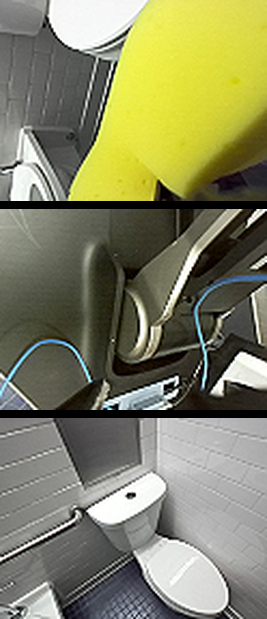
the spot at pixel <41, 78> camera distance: 36.8 inches
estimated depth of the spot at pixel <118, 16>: 13.1 inches
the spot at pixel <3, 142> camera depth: 37.9 inches
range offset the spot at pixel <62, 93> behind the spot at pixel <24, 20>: 15.4 inches
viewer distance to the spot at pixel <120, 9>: 12.9 inches
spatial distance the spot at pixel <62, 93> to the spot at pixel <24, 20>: 17.9 inches
